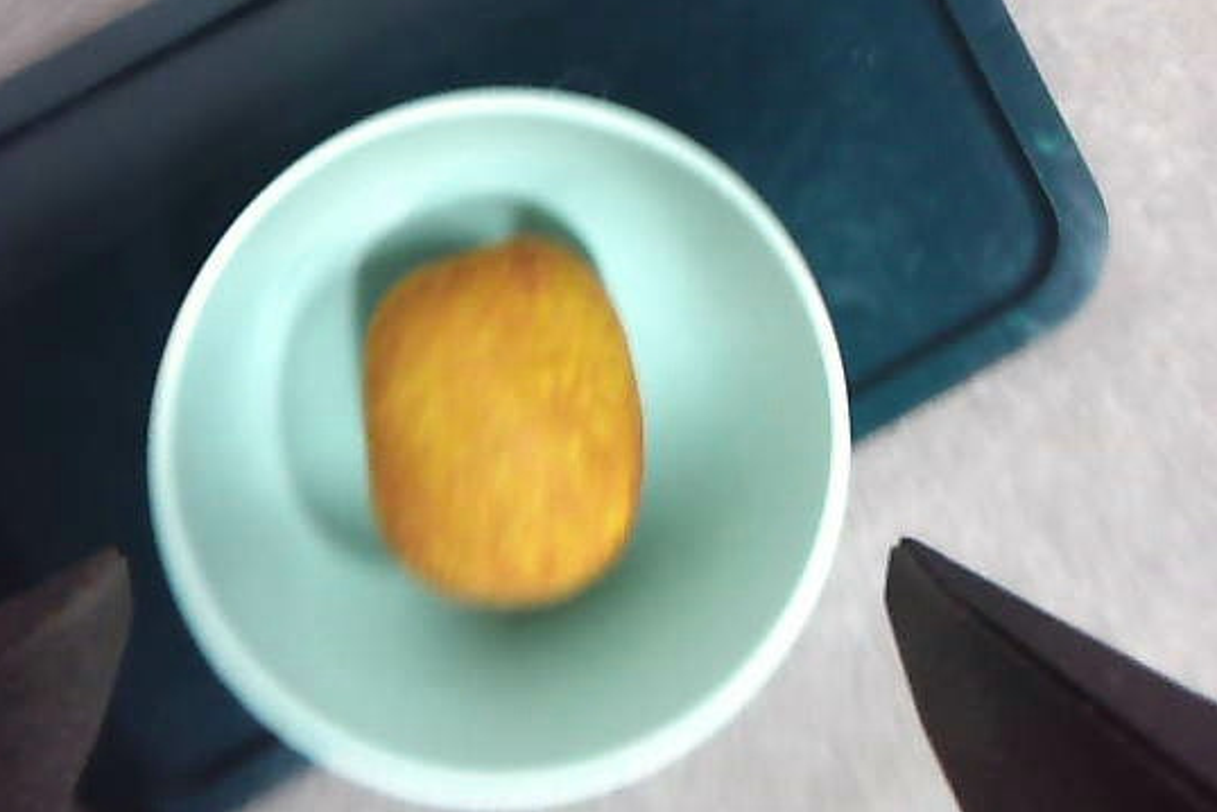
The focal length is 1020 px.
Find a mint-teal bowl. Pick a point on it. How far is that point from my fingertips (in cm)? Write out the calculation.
Where the fingertips would meet: pixel (520, 573), depth ≈ 12.3 cm
Mint-teal bowl: pixel (767, 530), depth ≈ 19.2 cm
Forward = object depth − fingertip depth = 19.2 − 12.3 = 6.9 cm
Right of the fingertips ≈ 4.7 cm
Down from the fingertips ≈ 0.8 cm
Straight-line distance = √(forward² + right² + down²) = √(6.9² + 4.7² + 0.8²) = 8.4 cm
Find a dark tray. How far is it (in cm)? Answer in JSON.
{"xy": [835, 53], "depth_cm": 23.6}
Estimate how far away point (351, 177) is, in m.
0.190
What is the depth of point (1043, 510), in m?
0.243
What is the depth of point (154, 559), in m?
0.228
